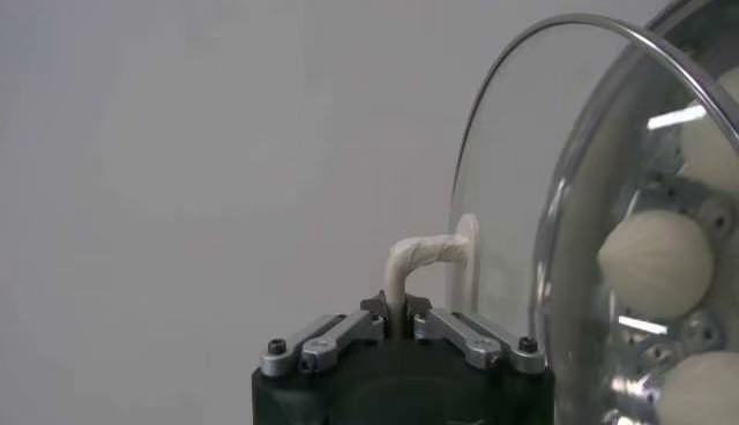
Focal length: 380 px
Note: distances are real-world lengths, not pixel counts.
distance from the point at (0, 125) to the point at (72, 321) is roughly 33.6 centimetres
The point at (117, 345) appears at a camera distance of 58.8 centimetres.
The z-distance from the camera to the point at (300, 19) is 58.2 centimetres.
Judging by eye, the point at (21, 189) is 60.3 centimetres from the camera.
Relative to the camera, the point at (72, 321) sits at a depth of 59.2 centimetres.
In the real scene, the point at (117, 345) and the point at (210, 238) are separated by 22.6 centimetres, point to point.
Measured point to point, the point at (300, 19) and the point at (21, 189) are 52.3 centimetres apart.
